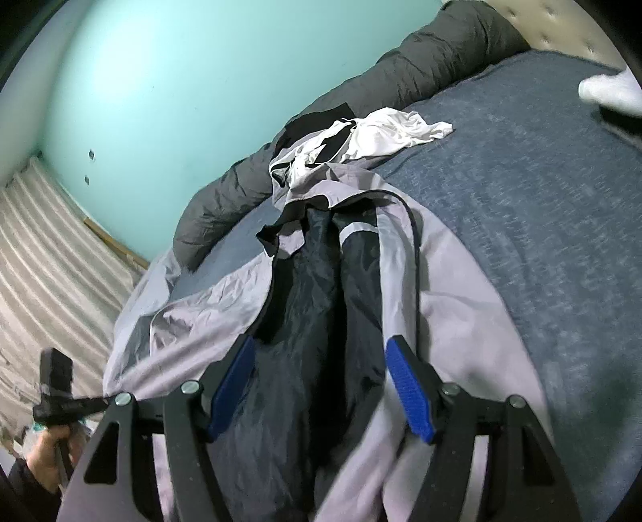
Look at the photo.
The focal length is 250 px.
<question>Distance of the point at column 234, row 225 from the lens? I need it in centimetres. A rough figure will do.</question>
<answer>95 centimetres</answer>
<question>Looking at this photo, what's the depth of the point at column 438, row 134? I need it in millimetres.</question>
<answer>375 millimetres</answer>
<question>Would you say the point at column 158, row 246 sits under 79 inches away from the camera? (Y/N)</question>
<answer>Y</answer>
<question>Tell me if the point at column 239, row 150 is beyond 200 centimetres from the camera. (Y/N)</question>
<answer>N</answer>
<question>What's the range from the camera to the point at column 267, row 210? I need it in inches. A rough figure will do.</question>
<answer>31 inches</answer>
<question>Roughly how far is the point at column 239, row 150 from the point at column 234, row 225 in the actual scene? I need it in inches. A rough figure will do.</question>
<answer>17 inches</answer>
